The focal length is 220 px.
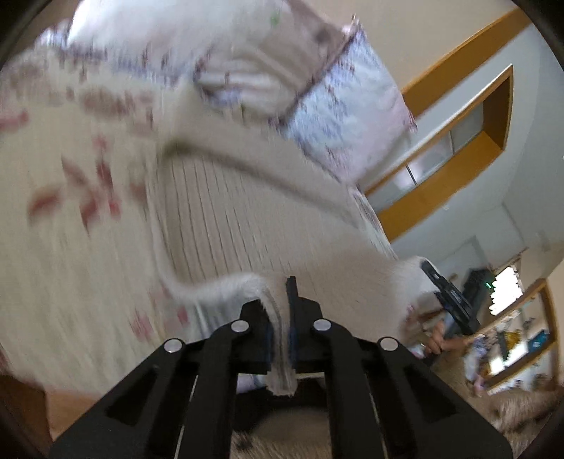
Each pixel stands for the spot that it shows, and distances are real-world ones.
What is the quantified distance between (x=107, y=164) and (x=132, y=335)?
0.146 m

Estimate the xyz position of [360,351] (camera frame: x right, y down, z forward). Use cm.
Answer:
(2.8, 4.1, 6.3)

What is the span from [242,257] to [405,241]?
2.026 m

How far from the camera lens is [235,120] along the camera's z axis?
0.368m

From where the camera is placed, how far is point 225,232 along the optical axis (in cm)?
19.7

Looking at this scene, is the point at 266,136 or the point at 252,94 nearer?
the point at 252,94

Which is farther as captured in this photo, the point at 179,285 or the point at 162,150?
the point at 162,150

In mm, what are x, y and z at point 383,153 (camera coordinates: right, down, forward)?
(351, -265, 648)

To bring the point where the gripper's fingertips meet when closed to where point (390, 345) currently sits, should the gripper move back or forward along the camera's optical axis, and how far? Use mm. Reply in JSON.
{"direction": "back", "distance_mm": 67}

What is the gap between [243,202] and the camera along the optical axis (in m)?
0.242

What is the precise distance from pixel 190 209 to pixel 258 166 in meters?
0.169

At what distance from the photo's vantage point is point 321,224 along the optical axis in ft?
1.165

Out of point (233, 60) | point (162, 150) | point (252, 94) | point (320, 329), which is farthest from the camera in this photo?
point (252, 94)

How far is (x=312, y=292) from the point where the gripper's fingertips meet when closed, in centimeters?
11.1

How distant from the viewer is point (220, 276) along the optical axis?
165 millimetres

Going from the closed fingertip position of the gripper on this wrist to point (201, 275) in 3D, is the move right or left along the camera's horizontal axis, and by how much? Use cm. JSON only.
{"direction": "left", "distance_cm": 6.0}

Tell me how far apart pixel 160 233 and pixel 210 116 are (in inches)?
9.86

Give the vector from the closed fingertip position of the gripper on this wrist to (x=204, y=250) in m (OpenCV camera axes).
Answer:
(-0.062, -0.018, 0.038)

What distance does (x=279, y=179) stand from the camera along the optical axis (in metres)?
0.352

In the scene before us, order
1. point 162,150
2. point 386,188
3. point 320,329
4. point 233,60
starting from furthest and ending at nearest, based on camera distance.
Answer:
point 386,188, point 233,60, point 162,150, point 320,329

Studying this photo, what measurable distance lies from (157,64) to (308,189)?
1.227 feet

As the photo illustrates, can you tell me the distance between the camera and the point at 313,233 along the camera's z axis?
1.038 feet

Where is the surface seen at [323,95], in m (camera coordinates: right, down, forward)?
(0.107, -0.342, 0.461)

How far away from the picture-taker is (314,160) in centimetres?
60.2

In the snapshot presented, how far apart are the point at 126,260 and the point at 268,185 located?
0.743 ft

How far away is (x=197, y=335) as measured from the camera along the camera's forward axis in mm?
126

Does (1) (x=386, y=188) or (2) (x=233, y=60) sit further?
(1) (x=386, y=188)
